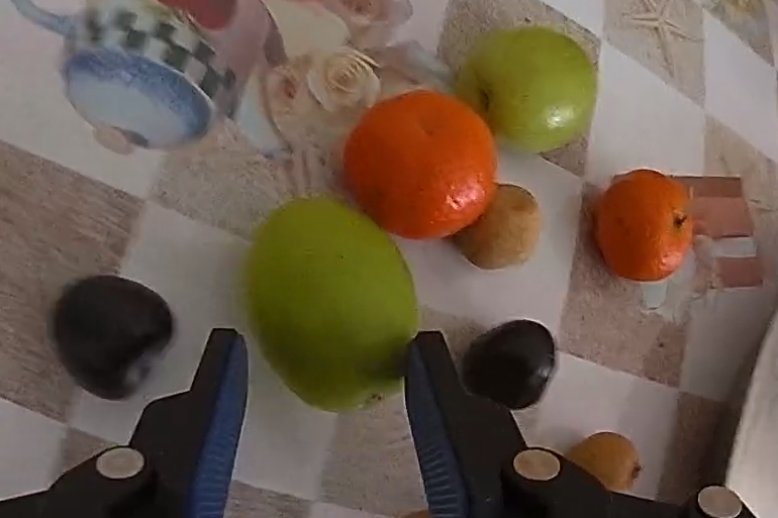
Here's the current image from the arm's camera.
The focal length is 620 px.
Prompt: Checking: how far is the green fruit at (330,285) from my camera right now in metres? No need to be exact. Leave out the unit.
Response: 0.12

Prompt: Could you tell me the width of the green fruit at (330,285) in metres? No need to be exact. Leave out the unit.
Response: 0.04

